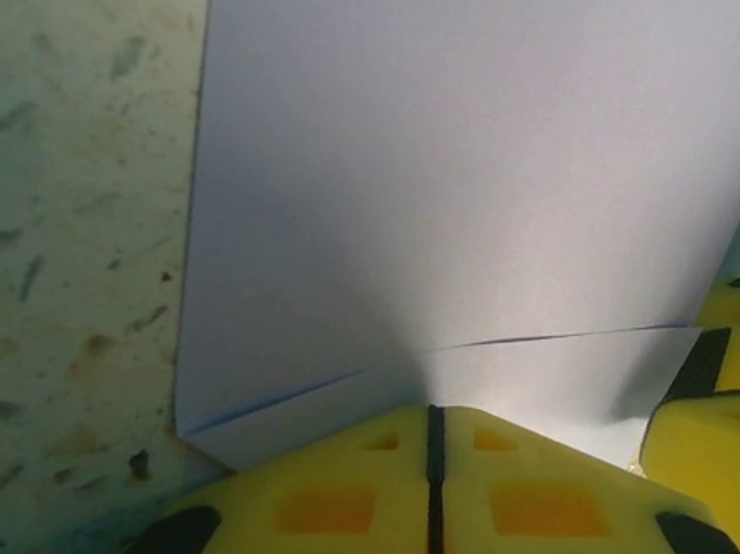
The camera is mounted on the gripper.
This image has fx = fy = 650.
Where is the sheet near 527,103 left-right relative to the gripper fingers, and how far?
right by 0.01 metres

